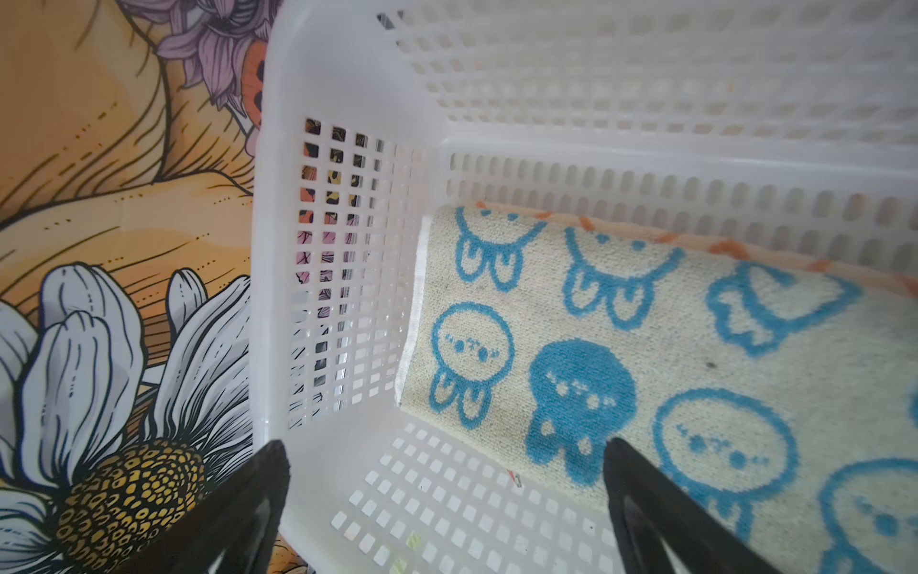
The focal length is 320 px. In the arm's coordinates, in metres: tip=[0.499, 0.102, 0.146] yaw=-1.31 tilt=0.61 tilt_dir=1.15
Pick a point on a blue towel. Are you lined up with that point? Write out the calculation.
Blue towel: at (695, 372)
Where the gripper would land if lowered vertically: (525, 362)
Gap right in the picture ≈ 0.074 m
Gap up in the picture ≈ 0.007 m (as if seen from straight overhead; perspective puts the point's pixel below the landing spot)
Picture right, in the arm's axes = (cos(yaw), sin(yaw)) = (cos(-1.31), sin(-1.31)) = (0.258, -0.966)
Picture up, in the arm's axes = (-sin(yaw), cos(yaw)) = (0.966, 0.258)
Move = gap right × picture right + gap up × picture up = 0.074 × (0.258, -0.966) + 0.007 × (0.966, 0.258) = (0.026, -0.070) m
New position = tip + move = (0.499, 0.102) + (0.026, -0.070) = (0.525, 0.032) m
Length of the move = √(0.026² + (-0.070)²) = 0.075 m
Lined up (within 0.02 m)? 0.075 ≥ 0.02, so no
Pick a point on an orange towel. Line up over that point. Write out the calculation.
Orange towel: at (730, 245)
Where the gripper would land if lowered vertically: (525, 362)
Gap right in the picture ≈ 0.088 m
Gap up in the picture ≈ 0.058 m
Picture right, in the arm's axes = (cos(yaw), sin(yaw)) = (cos(-1.31), sin(-1.31)) = (0.258, -0.966)
Picture up, in the arm's axes = (-sin(yaw), cos(yaw)) = (0.966, 0.258)
Move = gap right × picture right + gap up × picture up = 0.088 × (0.258, -0.966) + 0.058 × (0.966, 0.258) = (0.079, -0.070) m
New position = tip + move = (0.499, 0.102) + (0.079, -0.070) = (0.578, 0.032) m
Length of the move = √(0.079² + (-0.070)²) = 0.106 m
Lined up before moving (within 0.02 m)? 0.106 ≥ 0.02, so no
